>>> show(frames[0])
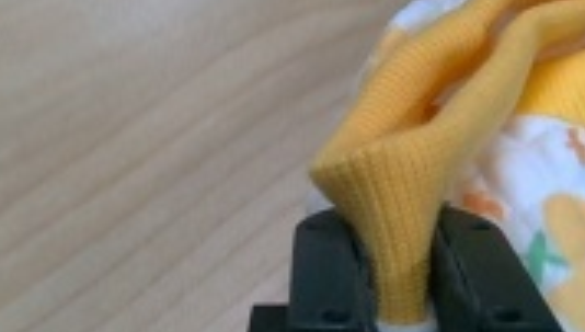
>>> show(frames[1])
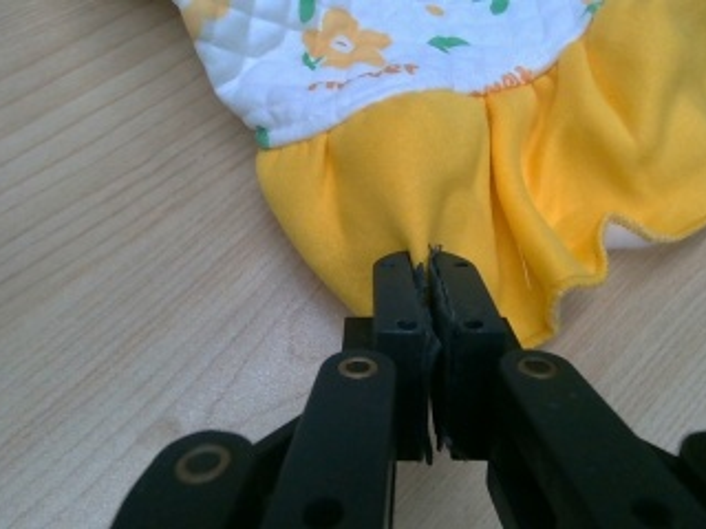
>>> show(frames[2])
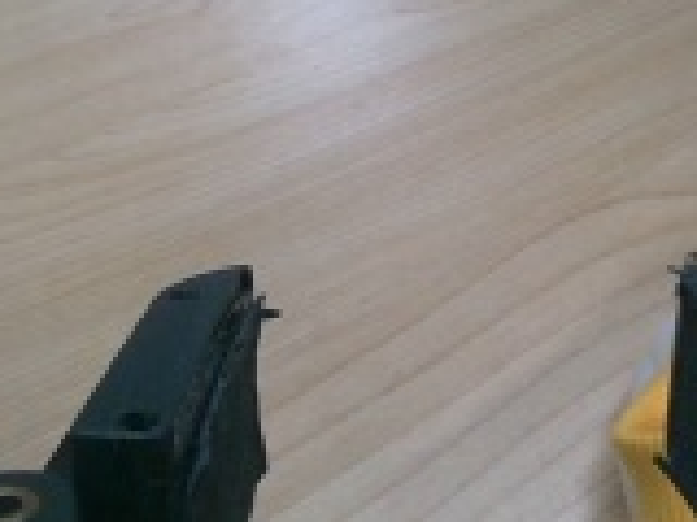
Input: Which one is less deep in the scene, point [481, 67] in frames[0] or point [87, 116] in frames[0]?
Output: point [481, 67] in frames[0]
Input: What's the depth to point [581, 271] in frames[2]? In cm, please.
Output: 23.7 centimetres
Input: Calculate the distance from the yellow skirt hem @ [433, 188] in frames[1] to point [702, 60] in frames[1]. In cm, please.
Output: 11.8 centimetres
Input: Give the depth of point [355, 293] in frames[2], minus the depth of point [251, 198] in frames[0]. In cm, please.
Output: 5.3 centimetres
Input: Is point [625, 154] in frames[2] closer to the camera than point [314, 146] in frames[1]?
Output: no
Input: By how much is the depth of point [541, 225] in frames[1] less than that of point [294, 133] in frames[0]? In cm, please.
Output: 7.7 centimetres
